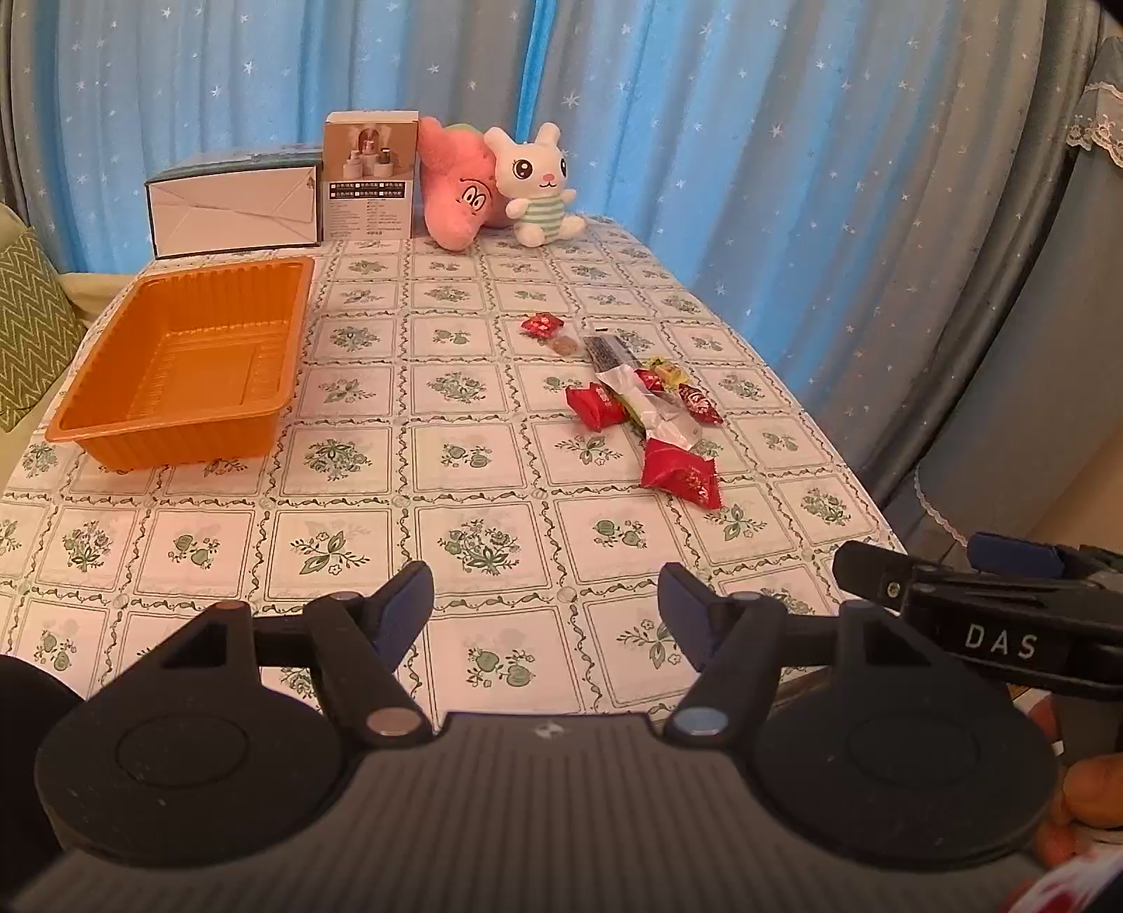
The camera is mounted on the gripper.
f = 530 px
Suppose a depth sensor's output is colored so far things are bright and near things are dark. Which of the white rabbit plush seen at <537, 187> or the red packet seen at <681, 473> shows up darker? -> The red packet.
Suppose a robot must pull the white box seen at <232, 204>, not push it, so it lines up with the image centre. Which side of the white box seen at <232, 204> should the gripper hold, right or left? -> Right.
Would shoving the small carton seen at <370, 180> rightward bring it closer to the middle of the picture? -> Yes.
